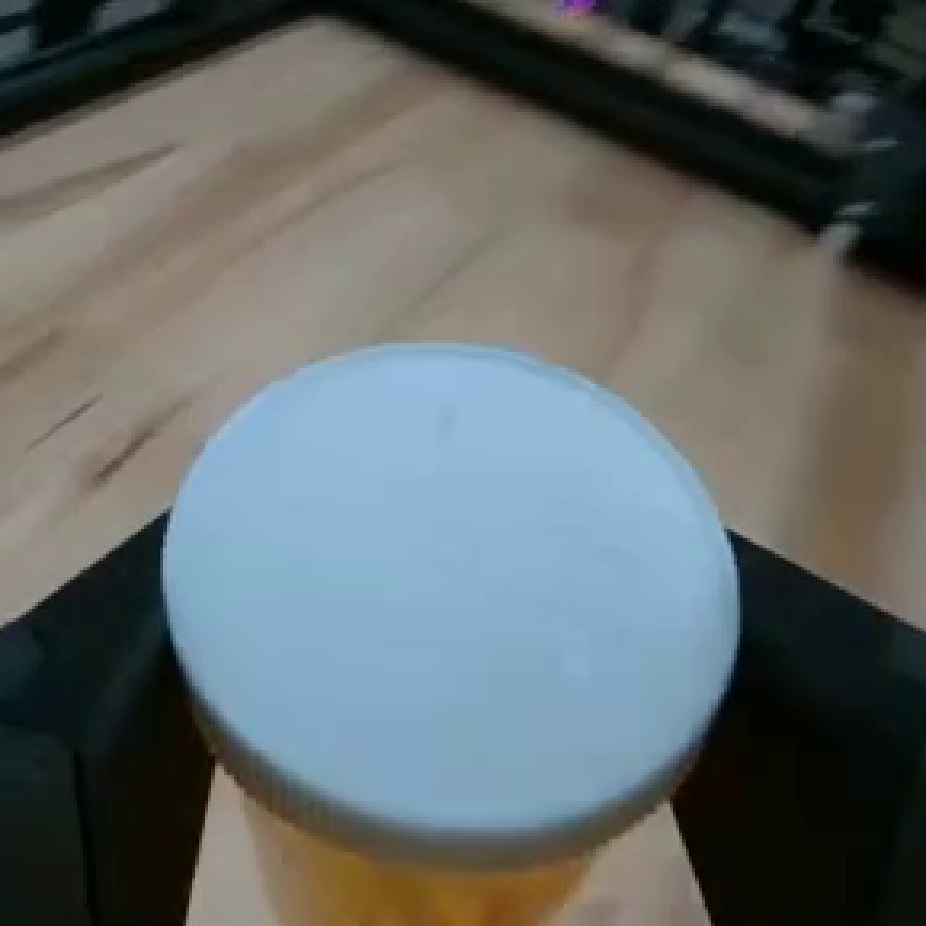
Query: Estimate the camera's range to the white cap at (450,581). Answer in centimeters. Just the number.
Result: 7.9
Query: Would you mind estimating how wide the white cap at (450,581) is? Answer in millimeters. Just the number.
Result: 43
